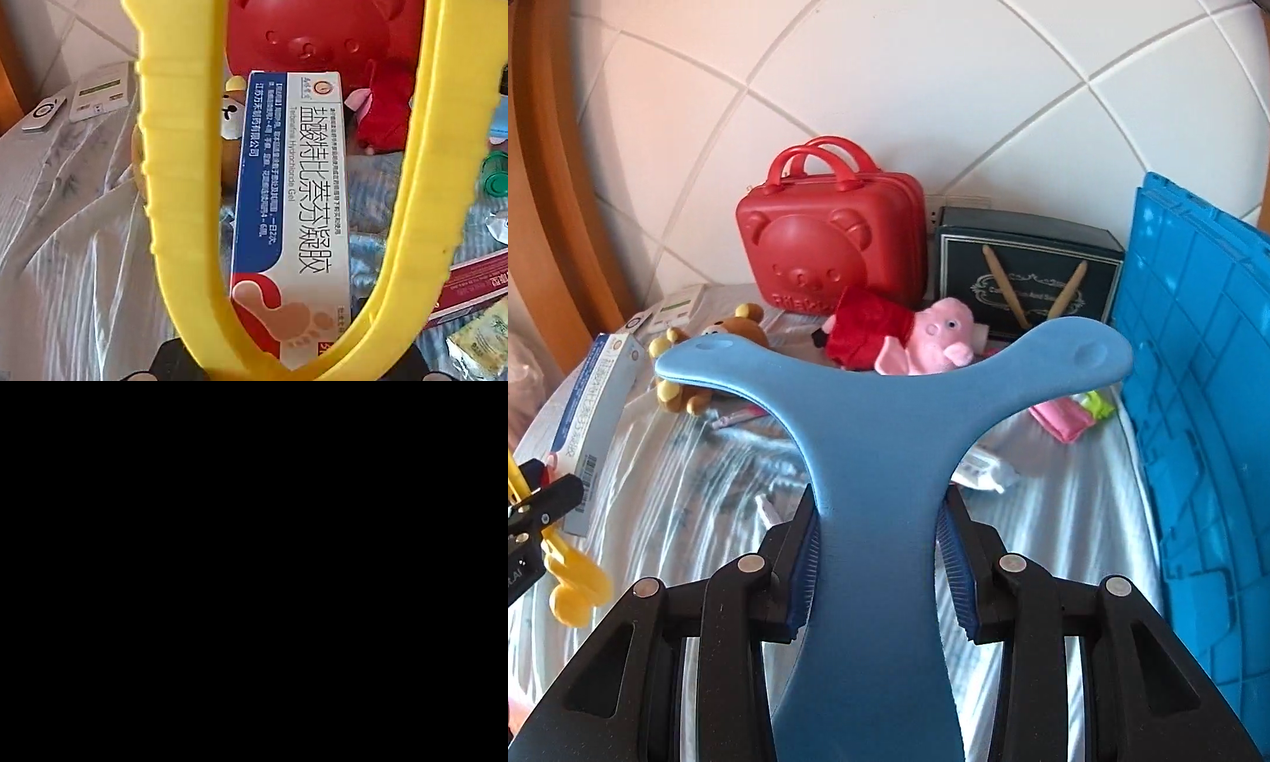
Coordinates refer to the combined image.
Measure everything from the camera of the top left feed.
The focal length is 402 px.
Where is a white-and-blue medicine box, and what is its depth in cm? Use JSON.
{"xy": [287, 207], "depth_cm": 13.6}
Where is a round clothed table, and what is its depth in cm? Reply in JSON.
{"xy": [39, 285], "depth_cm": 36.4}
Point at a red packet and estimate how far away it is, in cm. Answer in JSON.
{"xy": [489, 279], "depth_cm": 32.9}
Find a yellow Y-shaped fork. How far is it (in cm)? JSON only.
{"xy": [183, 189], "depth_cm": 6.3}
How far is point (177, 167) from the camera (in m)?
0.062
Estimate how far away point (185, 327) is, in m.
0.077
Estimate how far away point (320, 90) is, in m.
0.159
